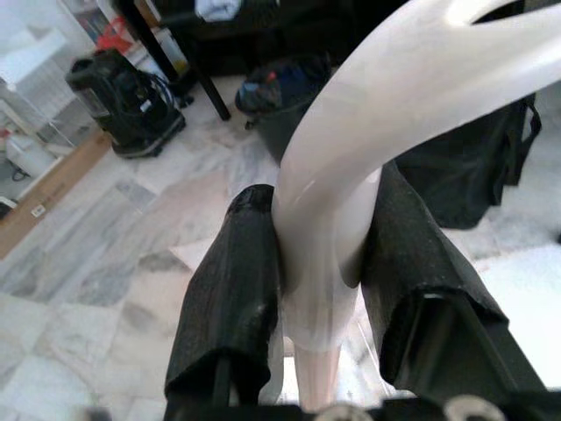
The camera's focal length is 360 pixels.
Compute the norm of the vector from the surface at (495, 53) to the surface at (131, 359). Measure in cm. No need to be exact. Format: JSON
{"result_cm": 104}
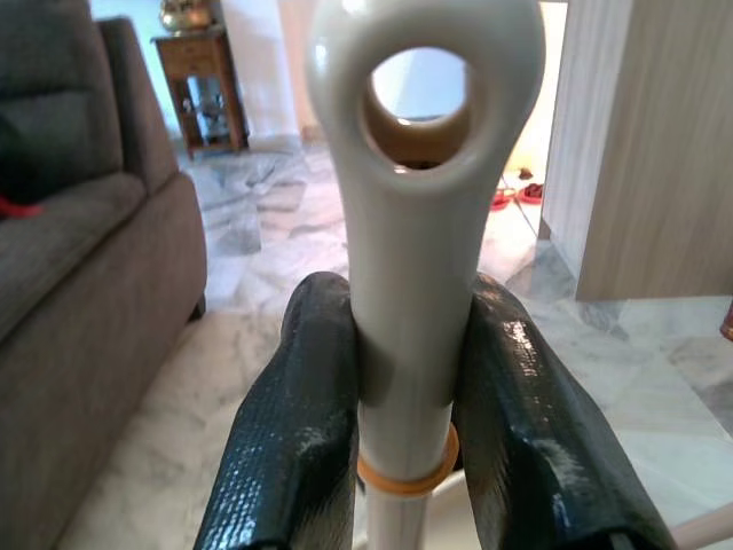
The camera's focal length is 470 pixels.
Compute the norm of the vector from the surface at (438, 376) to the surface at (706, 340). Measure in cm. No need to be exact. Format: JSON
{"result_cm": 132}
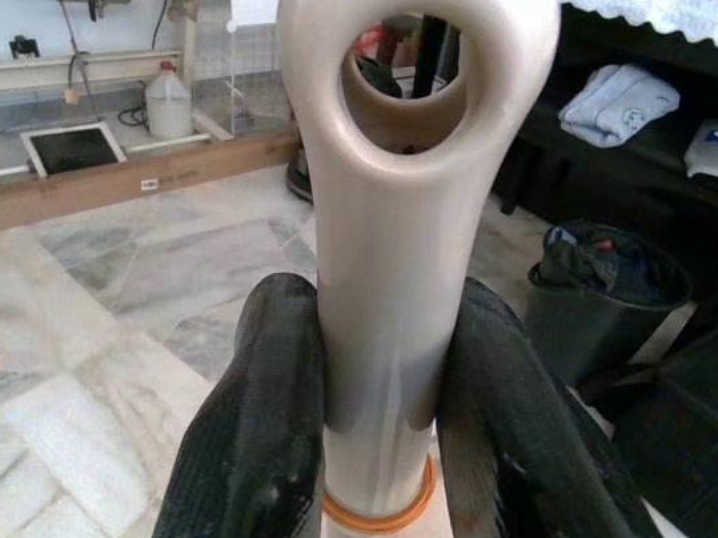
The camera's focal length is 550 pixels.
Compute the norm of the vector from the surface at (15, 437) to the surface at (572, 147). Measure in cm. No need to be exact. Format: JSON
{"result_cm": 121}
